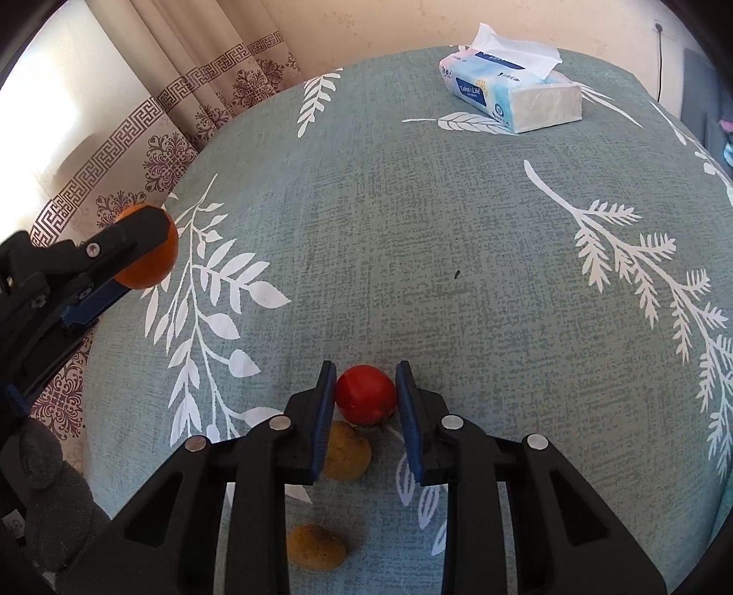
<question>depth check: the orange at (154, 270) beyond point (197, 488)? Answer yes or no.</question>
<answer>yes</answer>
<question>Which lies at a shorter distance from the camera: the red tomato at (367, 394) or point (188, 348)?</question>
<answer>the red tomato at (367, 394)</answer>
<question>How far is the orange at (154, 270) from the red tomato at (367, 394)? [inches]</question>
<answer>about 4.2 in</answer>
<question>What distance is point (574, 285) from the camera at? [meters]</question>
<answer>about 0.117 m</answer>
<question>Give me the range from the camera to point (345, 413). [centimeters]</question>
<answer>about 11.3 cm</answer>
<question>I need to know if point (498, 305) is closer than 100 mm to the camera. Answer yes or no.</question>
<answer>no</answer>
